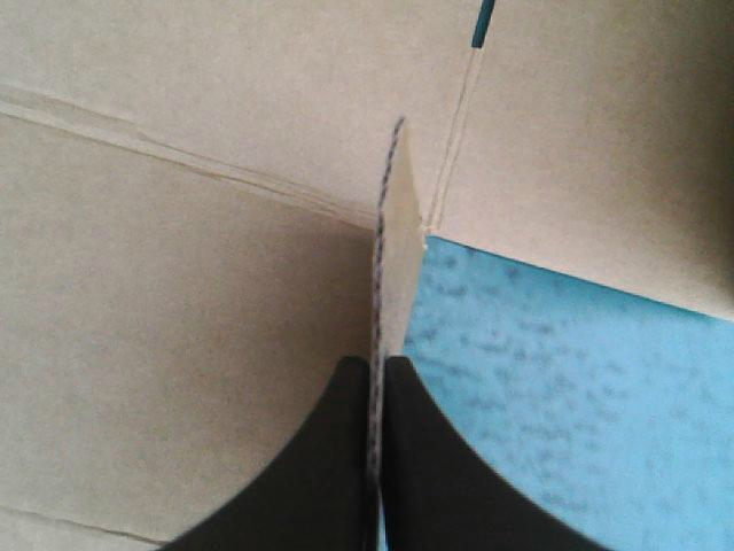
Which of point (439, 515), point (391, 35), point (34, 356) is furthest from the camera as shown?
point (391, 35)

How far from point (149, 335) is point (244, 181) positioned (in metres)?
0.051

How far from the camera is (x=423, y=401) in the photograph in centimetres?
9.8

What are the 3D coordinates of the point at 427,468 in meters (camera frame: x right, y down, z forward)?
(0.008, 0.030, 0.077)

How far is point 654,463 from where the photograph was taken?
181 mm

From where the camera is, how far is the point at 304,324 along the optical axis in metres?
0.167

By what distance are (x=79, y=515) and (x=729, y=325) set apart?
20.5cm

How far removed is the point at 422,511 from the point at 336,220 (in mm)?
112

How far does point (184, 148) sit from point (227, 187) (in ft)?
0.055

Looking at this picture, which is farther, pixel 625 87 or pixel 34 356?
pixel 625 87

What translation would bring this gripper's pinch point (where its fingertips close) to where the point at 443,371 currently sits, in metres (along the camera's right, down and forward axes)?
(0.022, 0.005, 0.051)

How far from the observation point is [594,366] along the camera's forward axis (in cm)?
18.0

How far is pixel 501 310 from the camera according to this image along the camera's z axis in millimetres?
177

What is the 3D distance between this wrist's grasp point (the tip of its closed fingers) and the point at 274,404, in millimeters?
51

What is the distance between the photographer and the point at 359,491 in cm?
7.3

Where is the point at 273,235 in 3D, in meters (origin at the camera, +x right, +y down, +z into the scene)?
(-0.027, -0.004, 0.168)

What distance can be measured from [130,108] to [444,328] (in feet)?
0.372

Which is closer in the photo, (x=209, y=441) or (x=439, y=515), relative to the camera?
(x=439, y=515)

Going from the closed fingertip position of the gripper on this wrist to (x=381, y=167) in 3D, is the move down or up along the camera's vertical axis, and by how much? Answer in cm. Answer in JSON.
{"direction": "up", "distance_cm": 5.7}

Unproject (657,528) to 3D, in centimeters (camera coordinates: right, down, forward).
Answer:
(9.2, 8.8, 18.0)

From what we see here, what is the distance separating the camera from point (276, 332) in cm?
16.5

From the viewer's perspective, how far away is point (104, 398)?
0.517ft

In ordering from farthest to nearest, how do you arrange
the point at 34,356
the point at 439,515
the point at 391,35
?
1. the point at 391,35
2. the point at 34,356
3. the point at 439,515

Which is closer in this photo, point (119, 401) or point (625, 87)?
point (119, 401)

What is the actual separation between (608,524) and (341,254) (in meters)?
0.118

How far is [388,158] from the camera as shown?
17.4 centimetres

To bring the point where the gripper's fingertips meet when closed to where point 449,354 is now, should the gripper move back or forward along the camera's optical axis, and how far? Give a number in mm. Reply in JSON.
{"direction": "forward", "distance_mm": 52}
